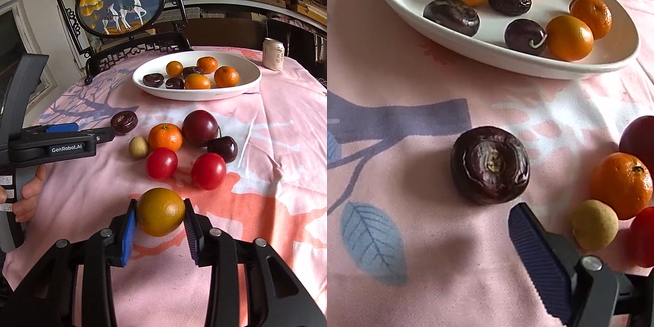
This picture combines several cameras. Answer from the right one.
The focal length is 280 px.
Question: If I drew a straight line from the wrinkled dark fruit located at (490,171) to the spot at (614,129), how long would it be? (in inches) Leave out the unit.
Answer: 5

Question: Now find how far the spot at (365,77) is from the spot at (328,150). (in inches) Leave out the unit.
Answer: 2

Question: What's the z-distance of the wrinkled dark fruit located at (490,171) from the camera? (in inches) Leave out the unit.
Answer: 5

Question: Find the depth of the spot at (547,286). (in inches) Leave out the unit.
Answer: 4

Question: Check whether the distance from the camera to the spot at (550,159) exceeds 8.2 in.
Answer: no

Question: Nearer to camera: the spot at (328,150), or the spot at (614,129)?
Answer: spot at (328,150)

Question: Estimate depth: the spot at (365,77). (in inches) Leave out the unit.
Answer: 6

